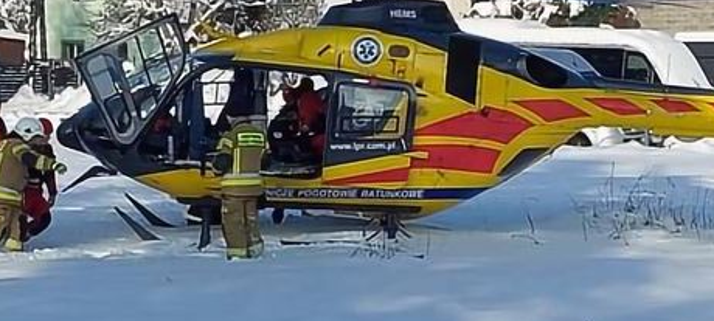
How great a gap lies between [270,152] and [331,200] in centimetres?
76

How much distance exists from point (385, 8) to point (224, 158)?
2.35 metres

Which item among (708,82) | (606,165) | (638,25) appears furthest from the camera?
(638,25)

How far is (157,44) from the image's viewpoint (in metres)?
16.7

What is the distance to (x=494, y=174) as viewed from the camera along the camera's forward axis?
1662cm

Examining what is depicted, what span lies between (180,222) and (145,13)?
47366 millimetres

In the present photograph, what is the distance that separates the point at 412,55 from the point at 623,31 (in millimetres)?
18860

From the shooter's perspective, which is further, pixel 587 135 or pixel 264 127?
pixel 587 135

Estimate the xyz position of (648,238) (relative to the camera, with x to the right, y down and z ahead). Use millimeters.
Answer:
(2871, 766, 16783)

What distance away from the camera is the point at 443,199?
55.0ft

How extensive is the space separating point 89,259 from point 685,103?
5.92 metres

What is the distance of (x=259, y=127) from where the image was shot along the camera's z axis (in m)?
15.8

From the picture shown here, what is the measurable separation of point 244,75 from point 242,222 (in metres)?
1.98

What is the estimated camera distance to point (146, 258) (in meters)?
15.2

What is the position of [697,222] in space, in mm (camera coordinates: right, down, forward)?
(3637, 663, 18164)

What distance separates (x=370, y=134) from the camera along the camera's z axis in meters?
16.5

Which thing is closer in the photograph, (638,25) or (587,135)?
(587,135)

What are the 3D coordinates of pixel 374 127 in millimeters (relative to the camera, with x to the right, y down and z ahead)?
(172, -315, 16463)

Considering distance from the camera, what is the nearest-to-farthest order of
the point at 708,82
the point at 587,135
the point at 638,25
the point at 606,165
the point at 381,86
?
the point at 381,86, the point at 606,165, the point at 587,135, the point at 708,82, the point at 638,25

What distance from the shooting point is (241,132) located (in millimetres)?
15199

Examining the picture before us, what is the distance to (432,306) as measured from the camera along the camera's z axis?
12.4 meters

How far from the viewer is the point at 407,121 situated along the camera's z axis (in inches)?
648

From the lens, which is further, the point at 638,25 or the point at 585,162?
the point at 638,25
